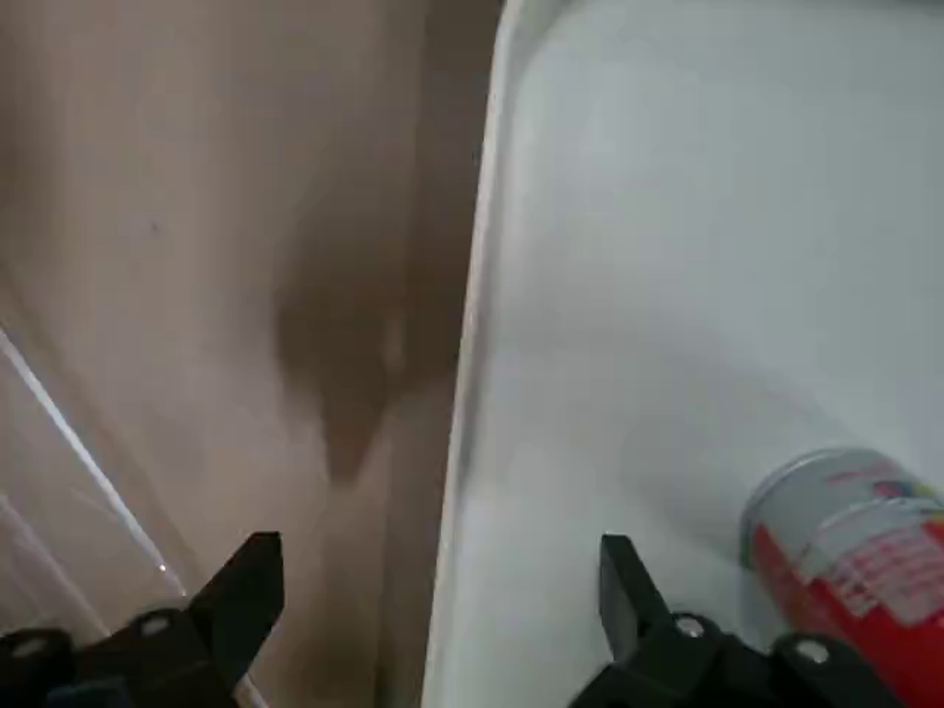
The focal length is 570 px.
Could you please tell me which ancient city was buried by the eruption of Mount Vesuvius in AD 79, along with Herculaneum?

Pompeii

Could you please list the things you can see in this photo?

I can see a white tray or bin, a red and silver can, a brown surface, a clear shiny edge at the left, and two black gripper fingers.

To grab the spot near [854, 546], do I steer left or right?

Right.

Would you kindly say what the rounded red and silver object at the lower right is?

It appears to be a can with a printed label.

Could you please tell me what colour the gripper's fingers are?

Black

